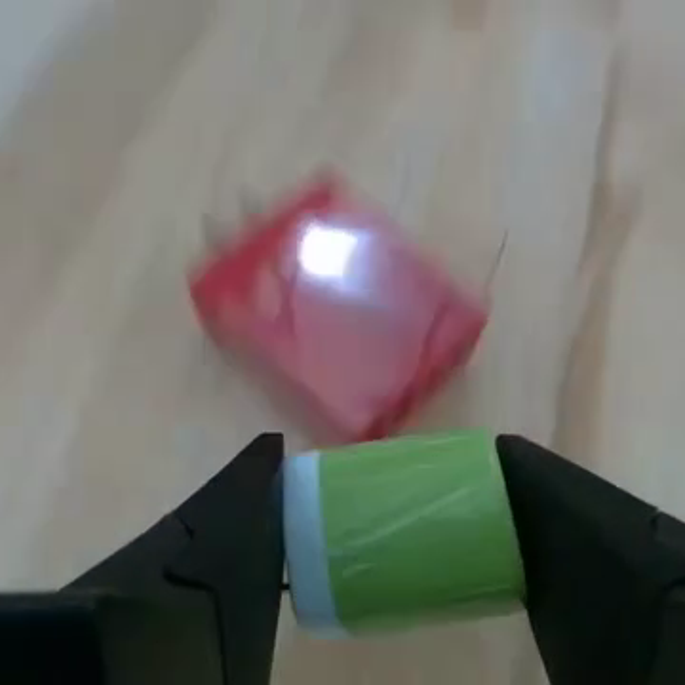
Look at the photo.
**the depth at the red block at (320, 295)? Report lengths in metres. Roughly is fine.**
0.14

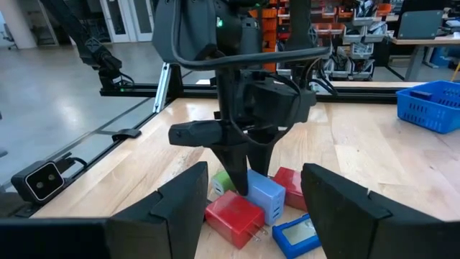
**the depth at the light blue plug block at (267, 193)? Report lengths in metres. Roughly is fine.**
0.27

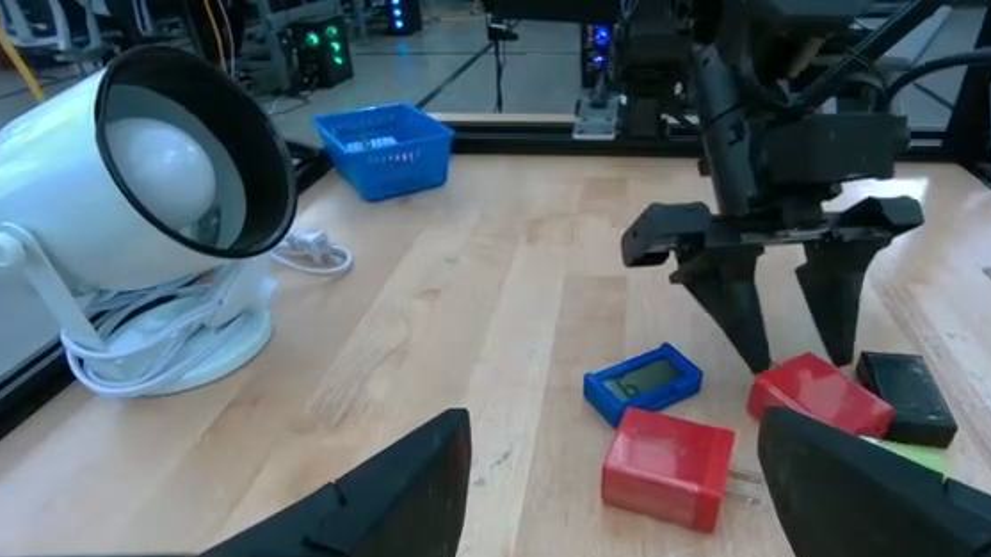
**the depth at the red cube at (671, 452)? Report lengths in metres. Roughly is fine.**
0.27

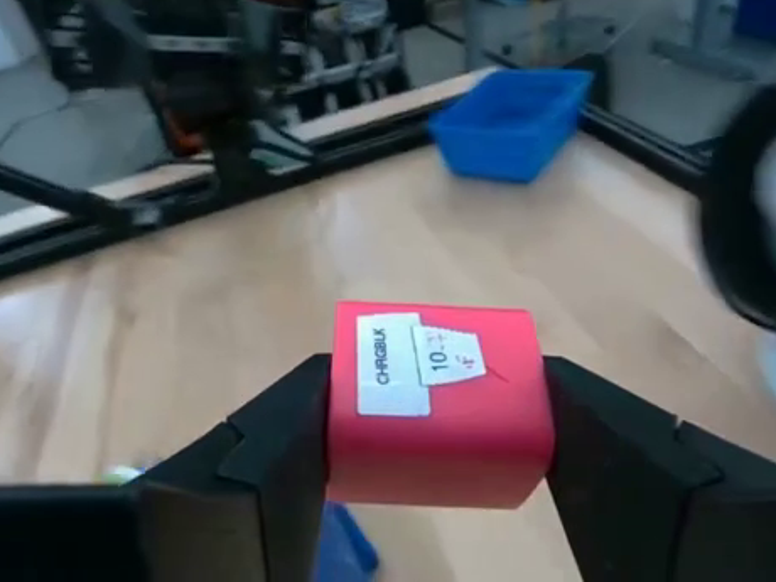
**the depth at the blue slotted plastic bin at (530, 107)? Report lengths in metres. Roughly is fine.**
0.60

